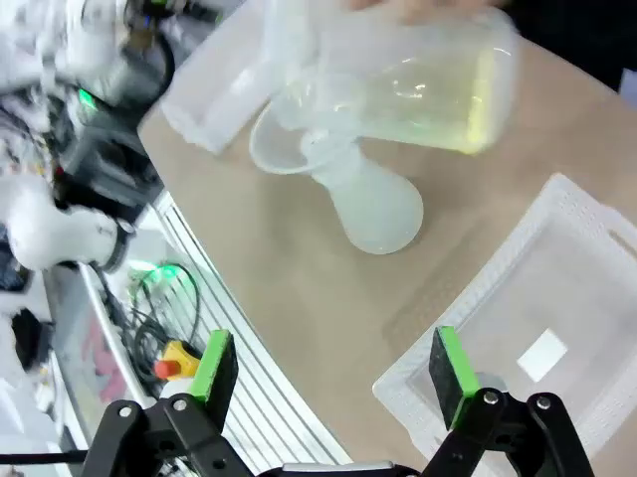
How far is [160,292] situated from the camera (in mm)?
797

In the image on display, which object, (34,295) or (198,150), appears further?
(34,295)

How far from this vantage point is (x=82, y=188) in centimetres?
180.1

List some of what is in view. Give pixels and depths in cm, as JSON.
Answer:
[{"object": "white plastic basket", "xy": [468, 289], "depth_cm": 31.5}]

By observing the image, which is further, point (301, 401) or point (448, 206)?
point (301, 401)

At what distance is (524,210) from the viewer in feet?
1.23

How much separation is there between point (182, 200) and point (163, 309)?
30.6 cm

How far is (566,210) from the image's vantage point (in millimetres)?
351

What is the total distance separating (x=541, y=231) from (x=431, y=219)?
13.7 cm

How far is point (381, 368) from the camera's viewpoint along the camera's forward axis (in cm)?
40.5

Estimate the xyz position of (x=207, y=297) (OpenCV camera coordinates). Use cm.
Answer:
(-24.5, 11.6, 74.2)

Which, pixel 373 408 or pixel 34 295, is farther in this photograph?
pixel 34 295

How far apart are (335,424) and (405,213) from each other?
271mm

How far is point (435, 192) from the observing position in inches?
17.00

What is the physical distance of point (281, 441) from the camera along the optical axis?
57.8cm

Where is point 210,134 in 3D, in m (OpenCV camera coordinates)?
(-0.193, -0.190, 0.586)

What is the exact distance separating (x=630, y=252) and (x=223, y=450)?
44.3 centimetres

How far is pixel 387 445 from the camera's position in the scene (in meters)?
0.37
